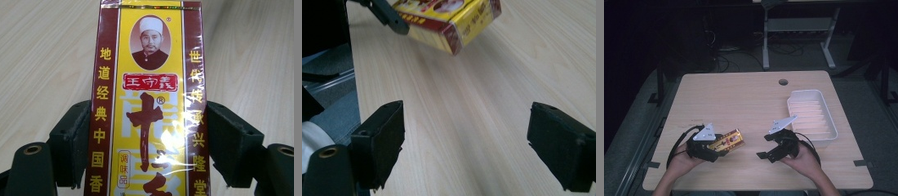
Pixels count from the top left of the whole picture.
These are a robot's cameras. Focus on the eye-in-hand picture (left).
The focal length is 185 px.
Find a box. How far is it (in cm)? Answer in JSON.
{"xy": [147, 85], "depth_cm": 8.4}
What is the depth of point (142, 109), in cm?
8.1
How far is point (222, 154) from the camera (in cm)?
7.4
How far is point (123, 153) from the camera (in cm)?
7.7
